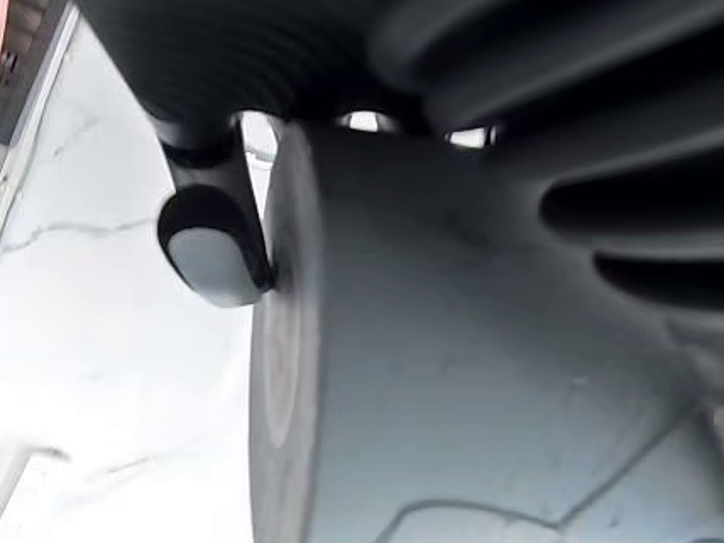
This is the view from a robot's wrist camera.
Input: Would you say the cup located at (x=476, y=423) sits under 5 inches away from the camera?
Output: yes
Input: From where the camera is, is the spot at pixel (x=372, y=450) the more distant one compared to the spot at pixel (x=288, y=210)?
Output: no
Input: For the spot at pixel (x=181, y=197) and the spot at pixel (x=144, y=32), whose distance to the camera is larger?
Output: The spot at pixel (x=181, y=197) is deeper.
